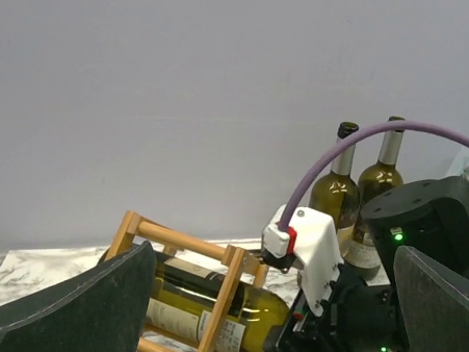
Q: From the tips of the fingers, how far forward along the approach axis is the wine rack at <222, 303>? Round it.
A: 9 cm
Q: The wine rack at <222, 303> sideways from the fingers: how far? Round it.
A: 6 cm to the left
